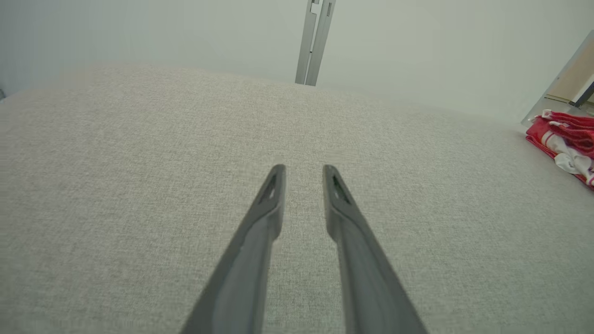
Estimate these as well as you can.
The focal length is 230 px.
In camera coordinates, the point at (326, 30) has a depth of 68.2 centimetres.
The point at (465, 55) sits 75.7 centimetres from the camera.
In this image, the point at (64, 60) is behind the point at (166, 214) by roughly 49.3 centimetres.
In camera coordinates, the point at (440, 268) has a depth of 18.4 centimetres.
